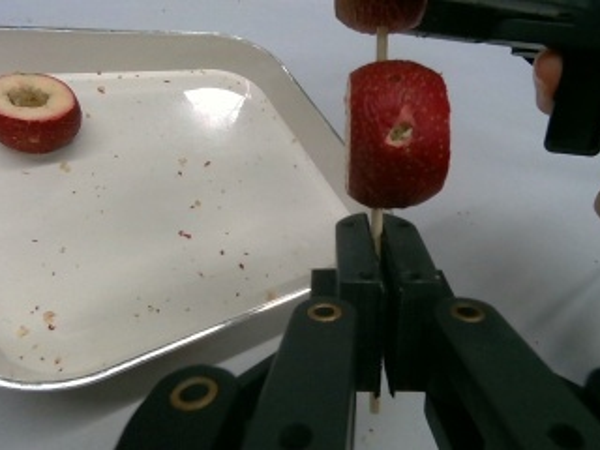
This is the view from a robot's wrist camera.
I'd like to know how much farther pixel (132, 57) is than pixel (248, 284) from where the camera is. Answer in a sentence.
Pixel (132, 57) sits deeper in the scene than pixel (248, 284), by 4.9 cm.

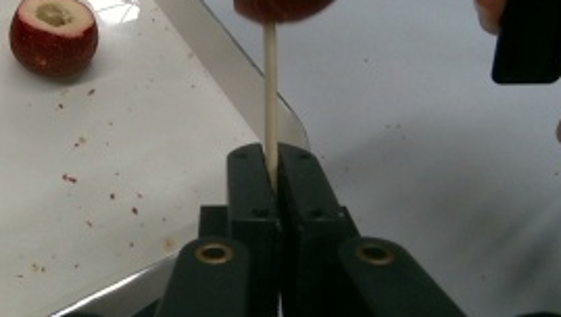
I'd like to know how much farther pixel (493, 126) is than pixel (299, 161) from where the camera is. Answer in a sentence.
Pixel (493, 126) sits deeper in the scene than pixel (299, 161), by 16.4 cm.

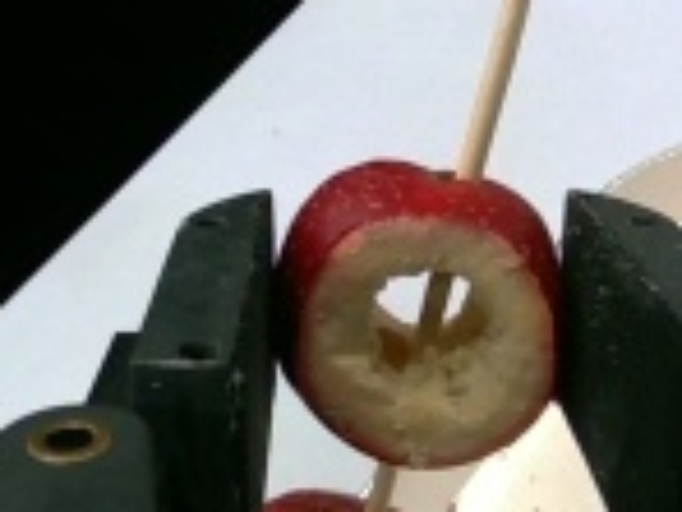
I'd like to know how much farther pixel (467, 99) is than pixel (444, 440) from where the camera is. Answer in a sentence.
Pixel (467, 99) sits deeper in the scene than pixel (444, 440), by 29.3 cm.

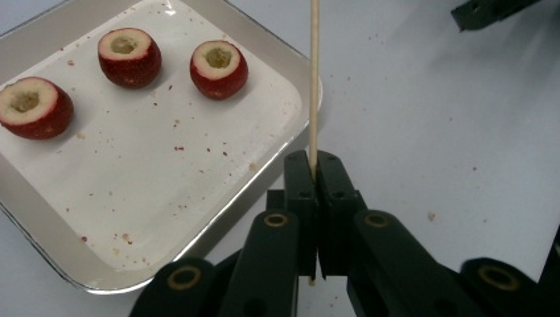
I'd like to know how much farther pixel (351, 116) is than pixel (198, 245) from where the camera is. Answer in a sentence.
Pixel (351, 116) sits deeper in the scene than pixel (198, 245), by 3.5 cm.

